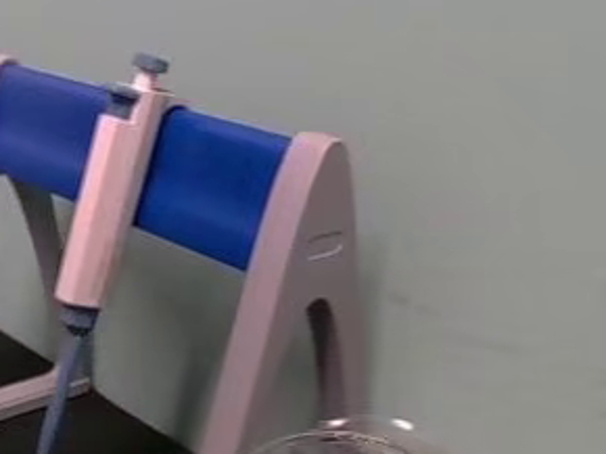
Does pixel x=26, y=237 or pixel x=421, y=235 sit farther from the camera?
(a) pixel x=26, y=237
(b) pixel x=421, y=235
(a) pixel x=26, y=237
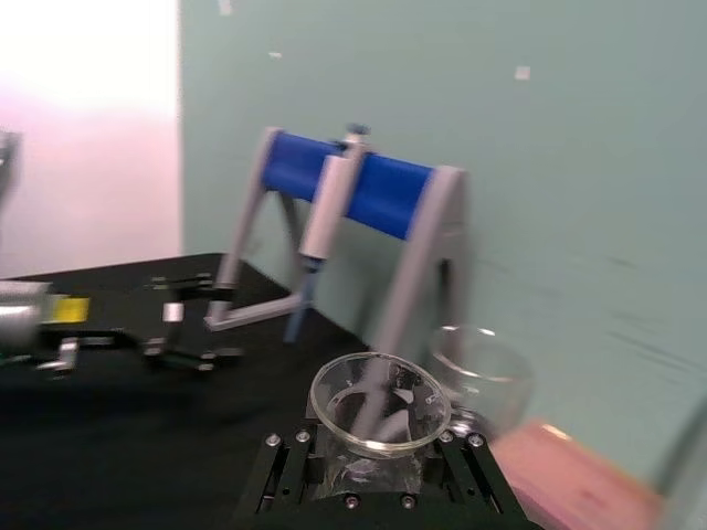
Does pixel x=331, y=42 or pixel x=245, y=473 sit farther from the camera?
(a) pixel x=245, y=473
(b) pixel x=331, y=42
(b) pixel x=331, y=42
